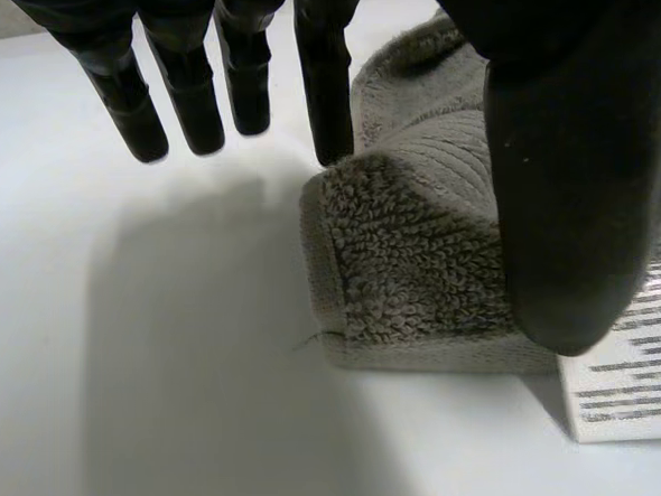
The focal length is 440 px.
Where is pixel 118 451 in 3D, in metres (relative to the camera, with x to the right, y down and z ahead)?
(-0.088, 0.085, 0.179)

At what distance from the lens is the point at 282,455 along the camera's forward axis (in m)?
0.176

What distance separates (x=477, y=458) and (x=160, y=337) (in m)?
0.155

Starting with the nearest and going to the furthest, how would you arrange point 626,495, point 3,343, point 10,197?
point 626,495, point 3,343, point 10,197

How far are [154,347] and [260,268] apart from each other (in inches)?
2.71

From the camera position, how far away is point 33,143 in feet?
1.099

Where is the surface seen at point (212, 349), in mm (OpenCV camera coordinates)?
(-57, 50, 211)

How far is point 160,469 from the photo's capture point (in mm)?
174

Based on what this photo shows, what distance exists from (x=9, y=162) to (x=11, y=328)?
15.8cm

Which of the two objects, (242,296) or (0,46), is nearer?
(242,296)

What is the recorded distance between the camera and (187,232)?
268 mm

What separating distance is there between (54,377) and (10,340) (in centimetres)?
3.6

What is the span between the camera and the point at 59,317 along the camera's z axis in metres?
0.226

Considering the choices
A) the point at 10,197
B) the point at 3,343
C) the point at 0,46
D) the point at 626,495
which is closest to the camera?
the point at 626,495

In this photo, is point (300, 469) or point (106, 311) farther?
point (106, 311)

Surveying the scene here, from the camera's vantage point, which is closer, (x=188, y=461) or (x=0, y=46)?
(x=188, y=461)

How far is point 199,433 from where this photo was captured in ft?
0.601

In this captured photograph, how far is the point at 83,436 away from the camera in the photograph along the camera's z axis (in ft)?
0.602

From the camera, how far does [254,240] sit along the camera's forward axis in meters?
0.262

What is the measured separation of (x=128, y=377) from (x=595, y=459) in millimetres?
204

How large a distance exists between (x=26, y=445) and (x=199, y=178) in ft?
0.601

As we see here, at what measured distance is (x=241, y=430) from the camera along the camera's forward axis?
18.4 cm

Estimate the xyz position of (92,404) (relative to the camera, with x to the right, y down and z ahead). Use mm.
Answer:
(-107, 70, 193)
